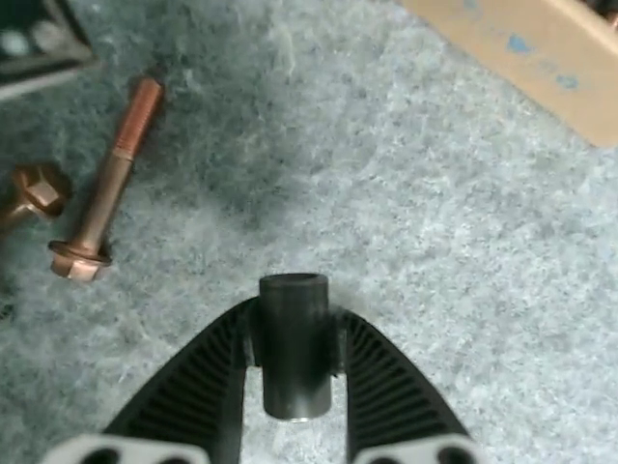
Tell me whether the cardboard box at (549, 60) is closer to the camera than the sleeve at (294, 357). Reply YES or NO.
NO
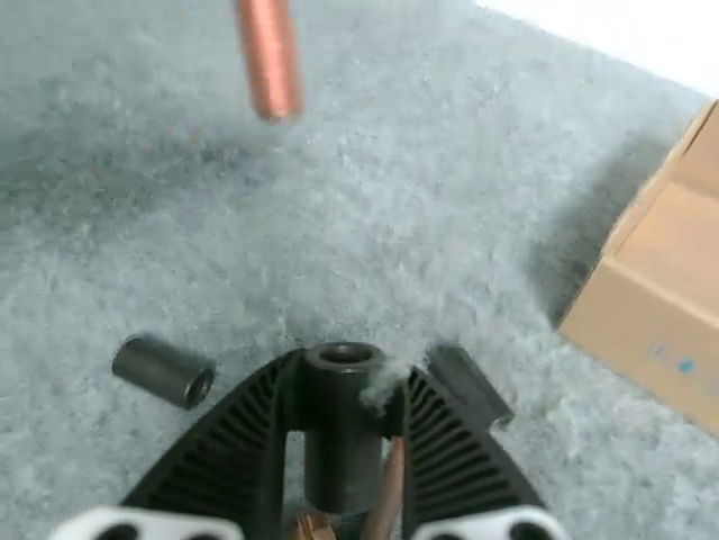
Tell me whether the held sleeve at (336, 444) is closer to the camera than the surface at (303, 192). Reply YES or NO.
YES
